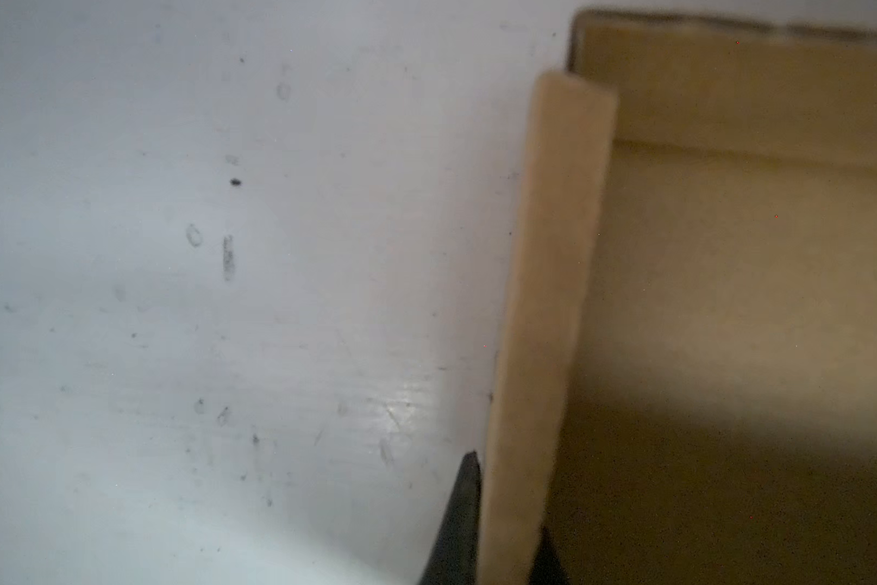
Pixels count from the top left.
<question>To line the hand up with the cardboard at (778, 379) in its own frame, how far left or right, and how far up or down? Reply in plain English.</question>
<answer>Shift 7.2 centimeters right and 2.2 centimeters up.</answer>
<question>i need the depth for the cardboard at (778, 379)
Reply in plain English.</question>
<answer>About 9.1 centimeters.</answer>
